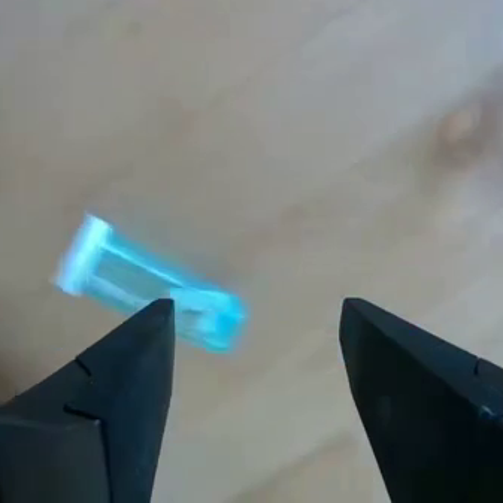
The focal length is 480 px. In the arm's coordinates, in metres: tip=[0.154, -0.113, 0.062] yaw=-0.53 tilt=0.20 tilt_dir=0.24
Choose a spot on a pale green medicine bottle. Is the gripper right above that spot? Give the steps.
Pale green medicine bottle: at (150, 285)
Going straight down, the gripper lands at: (209, 247)
Gap right in the picture ≈ -0.023 m
Gap up in the picture ≈ -0.015 m
Picture right, in the arm's axes = (cos(yaw), sin(yaw)) = (cos(-0.53), sin(-0.53)) = (0.863, -0.506)
Picture up, in the arm's axes = (-sin(yaw), cos(yaw)) = (0.506, 0.863)
Move = gap right × picture right + gap up × picture up = -0.023 × (0.863, -0.506) + (-0.015) × (0.506, 0.863) = (-0.027, -0.001) m
Goal = tip + move = (0.154, -0.113) + (-0.027, -0.001) = (0.127, -0.114) m
Length of the move = √((-0.027)² + (-0.001)²) = 0.027 m
Lined up (within 0.02 m)? 0.027 ≥ 0.02, so no
